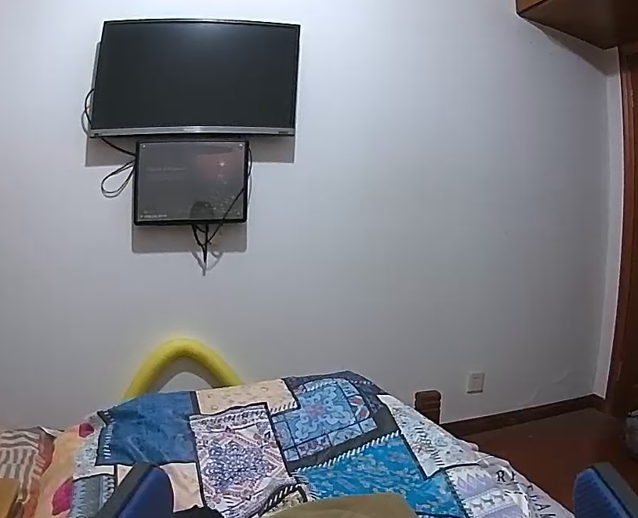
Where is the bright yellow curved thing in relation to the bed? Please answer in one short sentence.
The yellow curved thing is behind the bed, next to the wall.
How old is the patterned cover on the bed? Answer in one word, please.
Unknown
i need the depth for the patchwork bedspread at pixel x=340, y=445
Use feet.
2.8 ft.
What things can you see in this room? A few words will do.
Wall-mounted screens, cables, bed, patchwork cover, yellow curved tube, wall outlet
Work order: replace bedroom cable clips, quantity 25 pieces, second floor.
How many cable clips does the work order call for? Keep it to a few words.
25 pieces
What's the spatial distance between the surface at x=545, y=385 and the patchwork bedspread at pixel x=340, y=445? Use feet.
5.8 ft.
